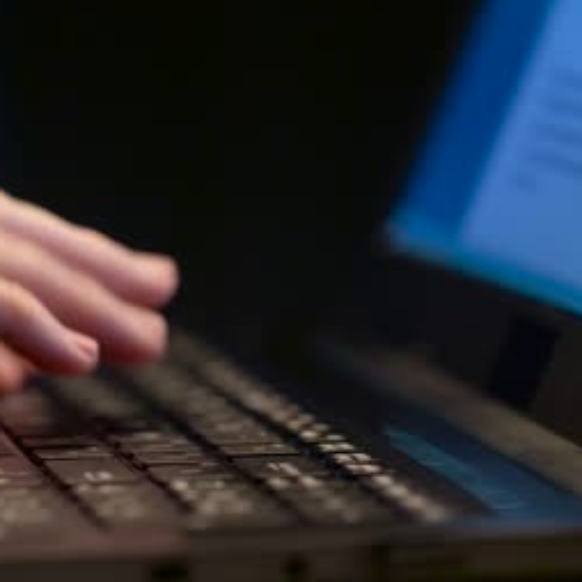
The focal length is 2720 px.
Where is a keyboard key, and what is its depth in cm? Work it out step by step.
Position in the image: (131, 507)
Edge pixels: (79, 496), (179, 516)
Size in pixels = sqrt((179 - 79)**2 + (516 - 496)**2) = 102 px
True size ~ 1.7 cm
Distance = focal length * true size / size in pixels = 2720 * 1.7 / 102 = 45.3 cm
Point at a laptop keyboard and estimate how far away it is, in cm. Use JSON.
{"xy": [108, 457], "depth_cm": 49.9}
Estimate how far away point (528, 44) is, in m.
0.589
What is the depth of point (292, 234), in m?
0.711
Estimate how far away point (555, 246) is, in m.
0.558
